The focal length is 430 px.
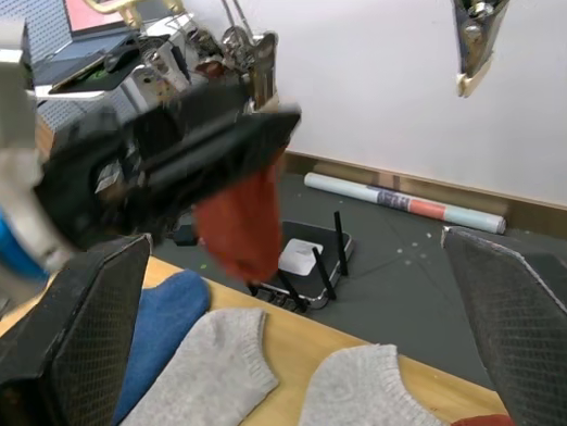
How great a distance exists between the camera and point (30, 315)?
6.6cm

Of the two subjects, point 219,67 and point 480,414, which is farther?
point 480,414

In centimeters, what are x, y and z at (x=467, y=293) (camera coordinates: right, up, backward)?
(4.2, -1.8, -9.9)

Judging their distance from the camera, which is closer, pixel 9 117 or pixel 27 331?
pixel 27 331

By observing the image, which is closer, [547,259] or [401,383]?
[547,259]

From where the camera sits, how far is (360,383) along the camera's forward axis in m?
0.310

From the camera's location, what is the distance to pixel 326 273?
1.089m

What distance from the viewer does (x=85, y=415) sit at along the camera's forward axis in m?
0.068

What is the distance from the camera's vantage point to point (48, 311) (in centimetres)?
6.6

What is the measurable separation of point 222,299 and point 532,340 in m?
0.347

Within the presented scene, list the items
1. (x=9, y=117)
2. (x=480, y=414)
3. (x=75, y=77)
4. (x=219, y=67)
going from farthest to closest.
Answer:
(x=75, y=77)
(x=480, y=414)
(x=219, y=67)
(x=9, y=117)

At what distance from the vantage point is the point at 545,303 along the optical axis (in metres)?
0.070

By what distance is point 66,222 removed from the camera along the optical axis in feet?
0.547

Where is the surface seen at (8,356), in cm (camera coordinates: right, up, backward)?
(-3.9, -2.1, -5.9)

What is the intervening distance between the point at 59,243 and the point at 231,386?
0.697 ft

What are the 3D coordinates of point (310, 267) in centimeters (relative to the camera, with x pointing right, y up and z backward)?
(7.1, -14.8, -116.9)

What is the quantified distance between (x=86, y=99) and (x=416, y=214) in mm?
973

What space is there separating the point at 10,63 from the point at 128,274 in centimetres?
8.7

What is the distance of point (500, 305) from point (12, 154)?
151 millimetres

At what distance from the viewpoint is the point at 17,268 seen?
179mm

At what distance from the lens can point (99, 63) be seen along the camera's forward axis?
3.613 feet

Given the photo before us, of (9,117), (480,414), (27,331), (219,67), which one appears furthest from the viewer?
(480,414)

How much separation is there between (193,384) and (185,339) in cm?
4.3
